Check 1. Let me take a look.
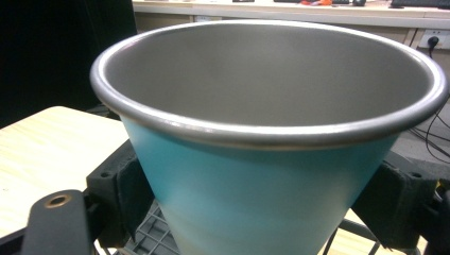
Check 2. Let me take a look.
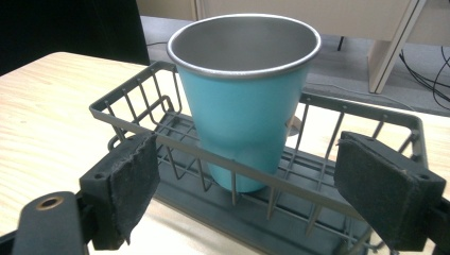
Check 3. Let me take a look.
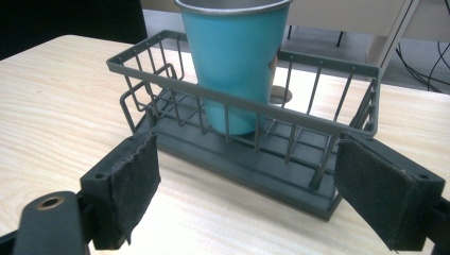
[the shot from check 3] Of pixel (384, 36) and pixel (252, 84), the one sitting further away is pixel (384, 36).
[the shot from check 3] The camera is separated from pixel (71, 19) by 108.6 centimeters.
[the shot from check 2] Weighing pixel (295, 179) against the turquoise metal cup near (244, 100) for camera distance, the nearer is the turquoise metal cup near (244, 100).
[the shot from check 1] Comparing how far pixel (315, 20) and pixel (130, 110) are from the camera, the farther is pixel (315, 20).
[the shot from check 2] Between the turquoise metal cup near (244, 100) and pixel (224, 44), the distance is 7.9 centimeters.
